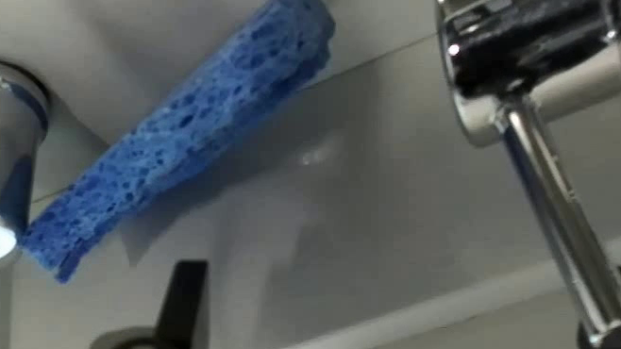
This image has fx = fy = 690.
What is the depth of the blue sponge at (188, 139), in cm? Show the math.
Physical size: about 2.0 cm
Opposite edges: (158, 107), (210, 163)
Size in pixels = sqrt((210 - 158)^2 + (163 - 107)^2) = 76 px
Depth = focal length * physical size / size in pixels = 690 * 2.0 / 76 = 18.2 cm
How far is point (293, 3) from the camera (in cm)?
18.7
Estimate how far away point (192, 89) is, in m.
0.180
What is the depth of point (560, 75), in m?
0.164
